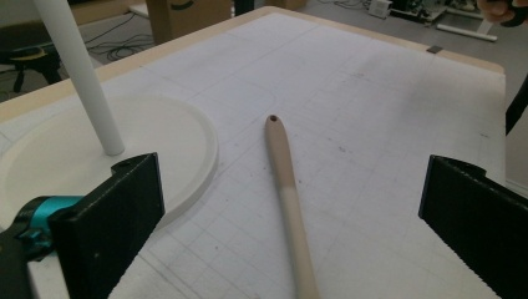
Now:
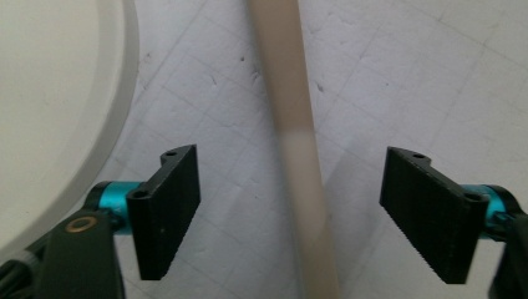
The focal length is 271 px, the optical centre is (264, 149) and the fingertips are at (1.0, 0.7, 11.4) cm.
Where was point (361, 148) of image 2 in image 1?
[320, 205]
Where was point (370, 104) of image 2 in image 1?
[323, 188]
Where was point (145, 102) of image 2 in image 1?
[218, 180]
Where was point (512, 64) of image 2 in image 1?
[386, 178]
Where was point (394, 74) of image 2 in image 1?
[333, 178]
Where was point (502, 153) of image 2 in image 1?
[388, 212]
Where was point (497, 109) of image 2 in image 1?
[382, 194]
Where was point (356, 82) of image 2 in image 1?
[316, 180]
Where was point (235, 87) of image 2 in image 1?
[261, 178]
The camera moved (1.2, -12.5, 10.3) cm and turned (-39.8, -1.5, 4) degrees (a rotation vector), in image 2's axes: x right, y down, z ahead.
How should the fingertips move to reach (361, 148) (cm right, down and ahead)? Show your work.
Same point in image 1: (320, 205)
Lens distortion: small
Corrected for the turn = (320, 205) rotated by (39.8, 1.5, -4) degrees = (332, -1)
Shift in y = -1 - 148 = -149 px
Pixels from centre = -1 - 149 = -150 px
Depth = (focal length * move down - pixels from centre * move ahead) / shift = (271 * (-12.5) - (-150) * 10.3) / (-149) = (-3387.5 - (-1545)) / (-149) = -1842.5 / (-149) = 12.4 cm
Right of the camera = (x - centre x) * depth / focal length = (361 - 264) * 12.4 / 271 = 4.4 cm
Down from the camera = (y - centre y) * depth / focal length = (148 - 149) * 12.4 / 271 = 0.0 cm
From the fingertips = (right, down, depth) - fingertips = (4.4, 0.0, 12.4) - (1.0, 0.7, 11.4) = (3.4, -0.7, 1.0) cm
Between the fingers? maybe
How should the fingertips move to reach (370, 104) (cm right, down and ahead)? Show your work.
Same point in image 1: (323, 188)
Lens distortion: small
Corrected for the turn = (323, 188) rotated by (39.8, 1.5, -4) degrees = (337, -24)
Shift in y = -24 - 104 = -128 px
Pixels from centre = -24 - 149 = -173 px
Depth = (focal length * move down - pixels from centre * move ahead) / shift = (271 * (-12.5) - (-173) * 10.3) / (-128) = (-3387.5 - (-1781.9)) / (-128) = -1605.6 / (-128) = 12.5 cm
Right of the camera = (x - centre x) * depth / focal length = (370 - 264) * 12.5 / 271 = 4.9 cm
Down from the camera = (y - centre y) * depth / focal length = (104 - 149) * 12.5 / 271 = -2.1 cm
From the fingertips = (right, down, depth) - fingertips = (4.9, -2.1, 12.5) - (1.0, 0.7, 11.4) = (3.9, -2.8, 1.1) cm
Between the fingers? no
